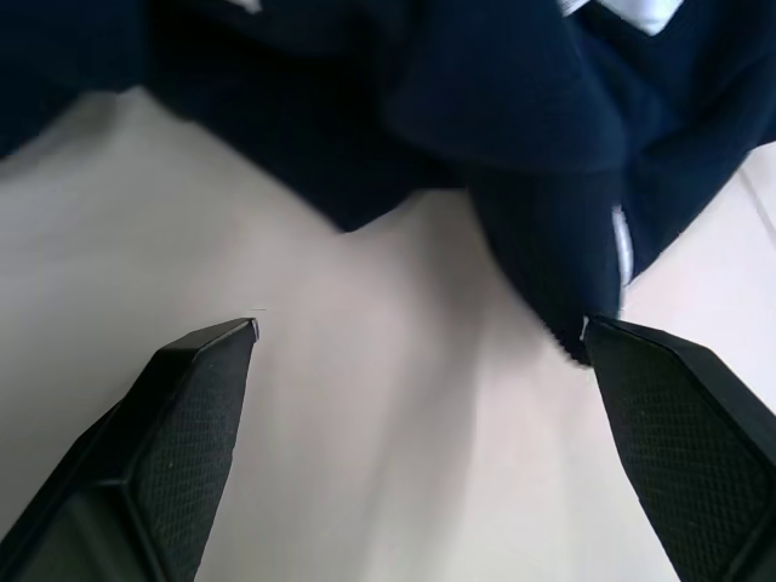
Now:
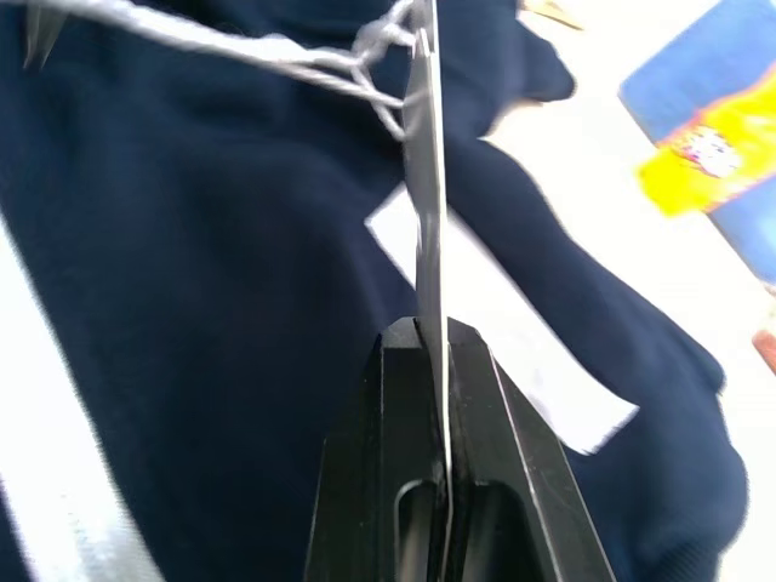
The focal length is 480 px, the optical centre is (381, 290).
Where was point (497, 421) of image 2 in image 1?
on the gripper
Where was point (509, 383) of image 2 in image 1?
on the gripper
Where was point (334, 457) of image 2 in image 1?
on the gripper
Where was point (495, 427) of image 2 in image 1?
on the gripper
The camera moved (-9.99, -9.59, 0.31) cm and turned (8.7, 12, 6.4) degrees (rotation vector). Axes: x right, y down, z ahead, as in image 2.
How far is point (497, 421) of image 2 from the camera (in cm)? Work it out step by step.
Match in image 1: it moves with the camera, so can't triangulate
Depth by eye ≈ 6.4 cm
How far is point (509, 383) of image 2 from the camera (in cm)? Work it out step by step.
Match in image 1: it moves with the camera, so can't triangulate
Depth by eye ≈ 7.0 cm
